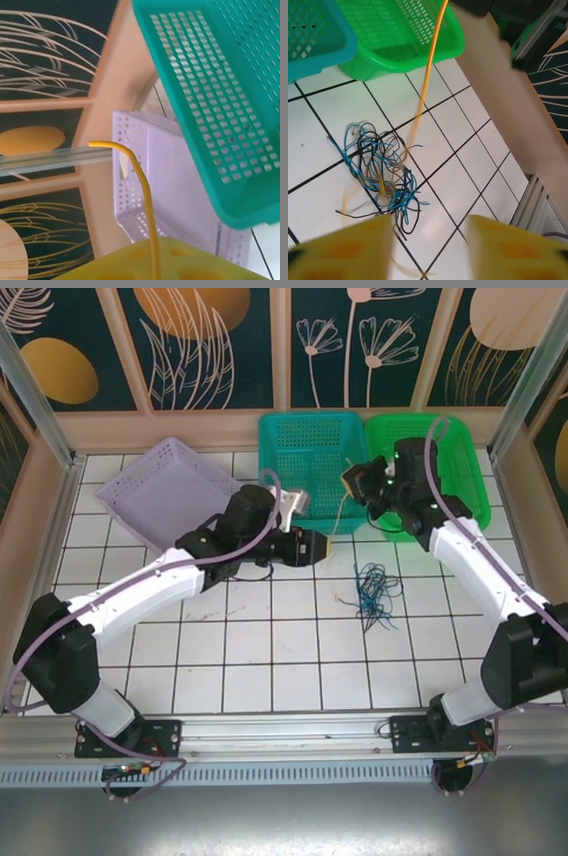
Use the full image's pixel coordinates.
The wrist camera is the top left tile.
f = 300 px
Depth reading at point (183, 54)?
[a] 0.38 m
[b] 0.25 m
a
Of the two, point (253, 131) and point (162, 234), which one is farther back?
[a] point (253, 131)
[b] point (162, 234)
b
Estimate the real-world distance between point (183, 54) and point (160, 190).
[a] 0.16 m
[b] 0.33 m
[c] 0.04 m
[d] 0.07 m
b
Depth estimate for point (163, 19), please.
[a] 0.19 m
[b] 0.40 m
b
